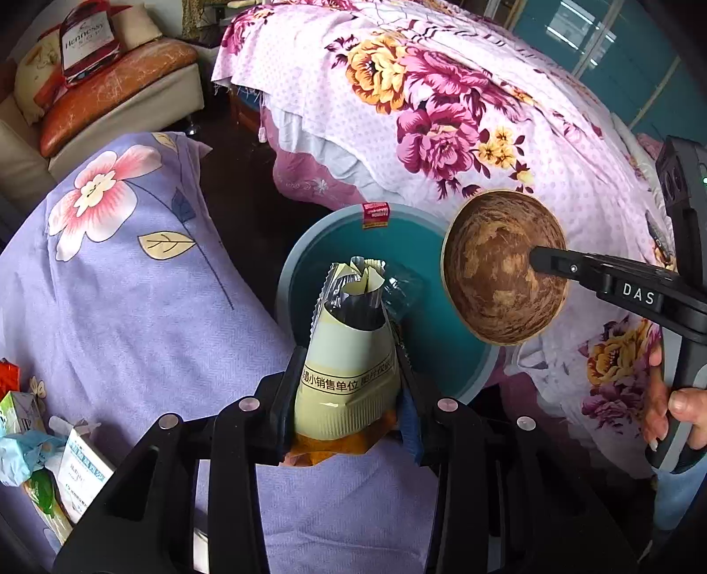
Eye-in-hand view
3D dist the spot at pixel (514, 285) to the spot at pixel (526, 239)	1.4 inches.
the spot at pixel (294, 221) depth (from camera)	32.8 inches.
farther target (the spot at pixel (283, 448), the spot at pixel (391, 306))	The spot at pixel (391, 306).
